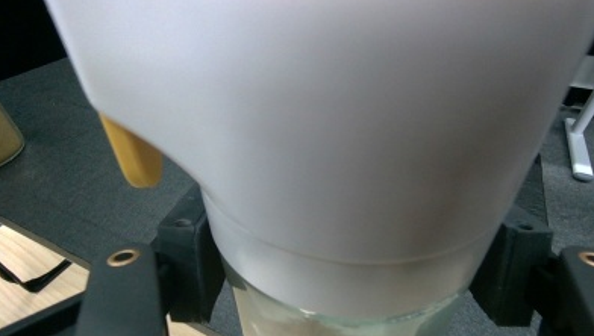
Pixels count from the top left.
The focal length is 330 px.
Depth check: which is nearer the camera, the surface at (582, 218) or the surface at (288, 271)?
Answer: Pretty sure it's the surface at (288, 271).
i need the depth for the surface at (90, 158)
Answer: It's about 23.7 cm away.
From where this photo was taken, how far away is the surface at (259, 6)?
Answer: Somewhere near 3.6 cm.
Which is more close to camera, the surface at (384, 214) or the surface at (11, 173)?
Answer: It's the surface at (384, 214).
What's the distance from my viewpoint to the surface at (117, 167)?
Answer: About 22.7 cm.
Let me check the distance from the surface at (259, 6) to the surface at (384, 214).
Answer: Around 3.3 cm.
